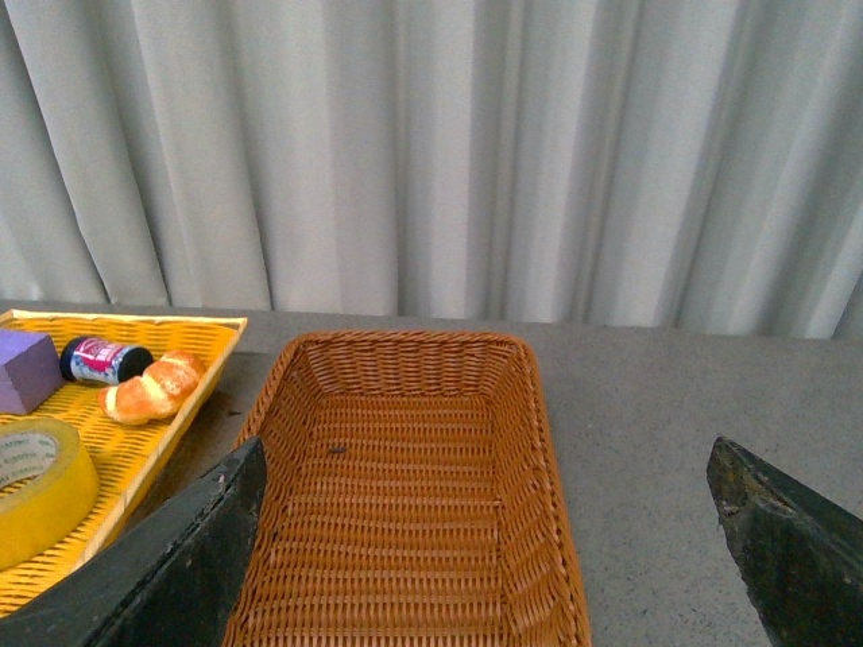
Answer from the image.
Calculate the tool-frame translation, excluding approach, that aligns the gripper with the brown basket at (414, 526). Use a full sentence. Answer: Aligning the claw with the brown basket at (414, 526) in the gripper's own frame takes 0.022 m left and 0.262 m down.
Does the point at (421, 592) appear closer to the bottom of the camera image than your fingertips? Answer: Yes.
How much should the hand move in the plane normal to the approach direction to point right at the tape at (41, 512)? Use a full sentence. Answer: To center the tape at (41, 512) on the tool axis, the gripper moves 0.290 m left and 0.235 m down.
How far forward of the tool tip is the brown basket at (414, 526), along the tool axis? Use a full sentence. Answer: Depth-wise, along the approach, the brown basket at (414, 526) lies in front of the fingers by 0.201 m.
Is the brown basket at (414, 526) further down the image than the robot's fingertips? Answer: Yes.
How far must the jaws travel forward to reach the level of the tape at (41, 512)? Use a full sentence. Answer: Along the tool axis, the tape at (41, 512) sits beyond the tool tip by 0.188 m.
